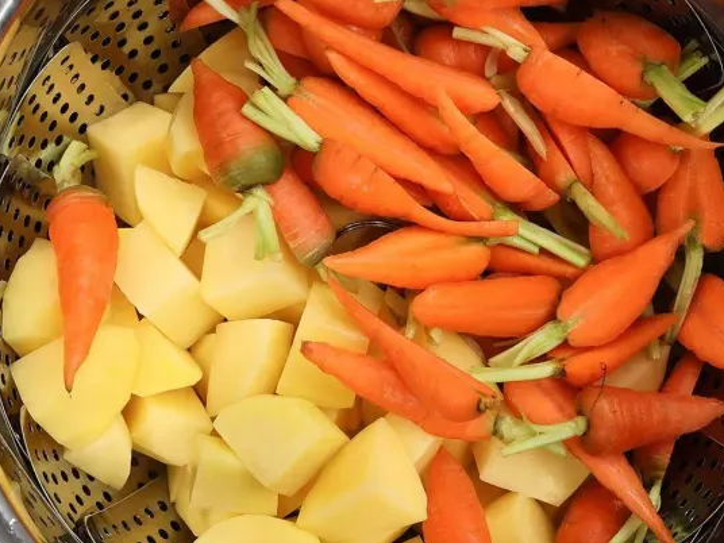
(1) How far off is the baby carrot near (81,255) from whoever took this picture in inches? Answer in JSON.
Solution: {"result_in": 14.1}
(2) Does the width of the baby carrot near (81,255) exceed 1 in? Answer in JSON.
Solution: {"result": false}
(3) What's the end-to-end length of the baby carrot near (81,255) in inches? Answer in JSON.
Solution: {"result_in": 2.5}
